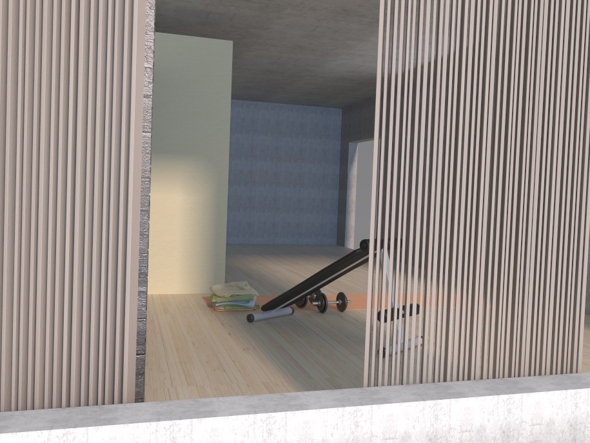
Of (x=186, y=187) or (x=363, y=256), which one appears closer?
(x=363, y=256)

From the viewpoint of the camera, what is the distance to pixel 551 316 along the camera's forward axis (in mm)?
2610

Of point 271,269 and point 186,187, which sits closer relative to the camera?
point 186,187

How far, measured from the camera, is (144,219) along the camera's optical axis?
8.42 feet

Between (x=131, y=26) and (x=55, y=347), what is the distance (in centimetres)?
117

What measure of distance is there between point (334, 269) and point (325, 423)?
204 cm

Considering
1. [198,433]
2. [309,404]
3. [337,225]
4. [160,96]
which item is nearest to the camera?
[198,433]

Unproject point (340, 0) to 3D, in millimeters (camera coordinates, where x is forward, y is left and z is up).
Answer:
(5081, -409, 1971)

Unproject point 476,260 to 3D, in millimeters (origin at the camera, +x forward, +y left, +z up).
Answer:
(2481, -789, -170)

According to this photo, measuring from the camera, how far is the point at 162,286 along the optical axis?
18.3 ft

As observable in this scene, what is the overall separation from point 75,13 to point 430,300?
15.1ft

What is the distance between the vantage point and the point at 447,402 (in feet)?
7.35

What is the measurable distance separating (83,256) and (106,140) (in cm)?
42

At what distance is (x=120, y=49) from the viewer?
2031mm

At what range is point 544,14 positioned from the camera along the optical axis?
251 centimetres

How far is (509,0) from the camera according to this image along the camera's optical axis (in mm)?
2450

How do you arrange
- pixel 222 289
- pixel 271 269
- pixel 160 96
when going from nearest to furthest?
pixel 222 289, pixel 160 96, pixel 271 269

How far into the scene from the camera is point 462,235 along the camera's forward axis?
2.45 m

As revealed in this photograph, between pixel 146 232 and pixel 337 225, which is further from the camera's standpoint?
pixel 337 225

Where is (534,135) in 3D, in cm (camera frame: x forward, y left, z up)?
(253, -106, 38)

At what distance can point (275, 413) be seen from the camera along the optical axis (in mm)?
2038

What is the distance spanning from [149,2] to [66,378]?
1604 mm

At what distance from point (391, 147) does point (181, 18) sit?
419 centimetres
